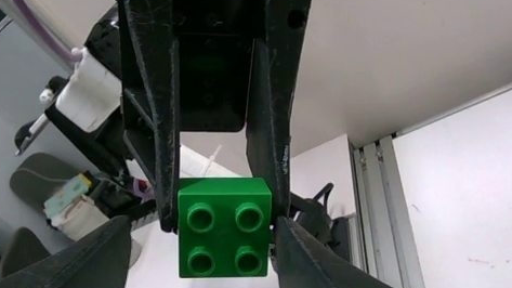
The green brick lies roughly 12 millimetres from the fingertips.
